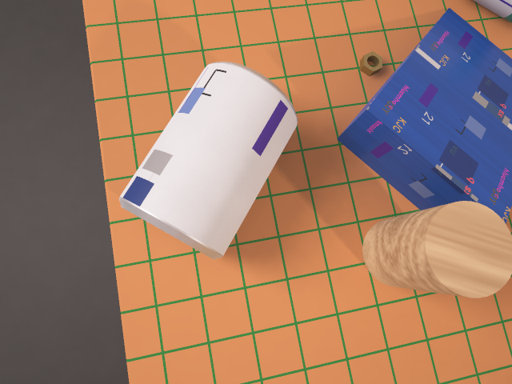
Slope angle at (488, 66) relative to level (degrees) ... 19
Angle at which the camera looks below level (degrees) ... 78
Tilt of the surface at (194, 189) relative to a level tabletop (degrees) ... 8
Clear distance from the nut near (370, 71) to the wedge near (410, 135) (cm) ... 1.0
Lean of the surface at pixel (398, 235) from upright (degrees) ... 0
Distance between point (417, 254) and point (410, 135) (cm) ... 8.1
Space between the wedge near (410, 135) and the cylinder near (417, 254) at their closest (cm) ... 1.4
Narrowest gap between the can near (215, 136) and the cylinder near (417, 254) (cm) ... 8.9
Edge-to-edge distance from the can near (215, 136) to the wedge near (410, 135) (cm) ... 4.2
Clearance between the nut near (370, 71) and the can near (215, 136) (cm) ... 9.2
